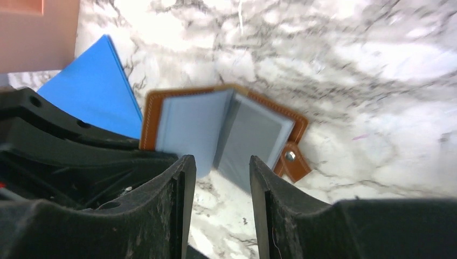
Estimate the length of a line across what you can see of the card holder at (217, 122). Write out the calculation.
Actual size ≈ 13.2 cm
Edge pixels: (145, 109), (302, 155)
Size in pixels = √((302 - 145)² + (155 - 109)²) = 164 px
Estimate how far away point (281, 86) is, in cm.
20.3
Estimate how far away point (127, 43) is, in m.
0.284
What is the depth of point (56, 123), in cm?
15.2
